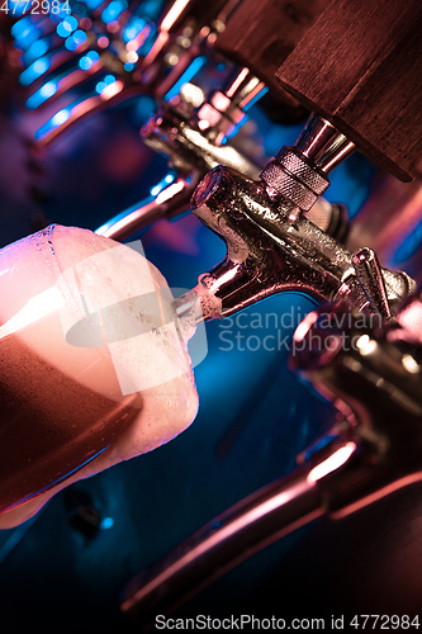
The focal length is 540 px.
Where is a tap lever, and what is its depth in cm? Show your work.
Location: (371, 280)
Opposite edges: (360, 249), (387, 318)
Apparent size = sqrt((387 - 360)^2 + (318 - 249)^2) = 74 px
Actual size ≈ 3.3 cm
Depth = focal length * actual size / apparent size = 540 * 3.3 / 74 = 24.1 cm
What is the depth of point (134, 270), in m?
0.24
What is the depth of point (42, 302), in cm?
22.4
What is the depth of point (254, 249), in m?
0.25
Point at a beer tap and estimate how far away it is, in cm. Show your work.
Location: (285, 236)
Opposite edges: (194, 193), (407, 292)
Apparent size = sqrt((407 - 194)^2 + (292 - 193)^2) = 235 px
Actual size ≈ 10.8 cm
Depth = focal length * actual size / apparent size = 540 * 10.8 / 235 = 24.8 cm
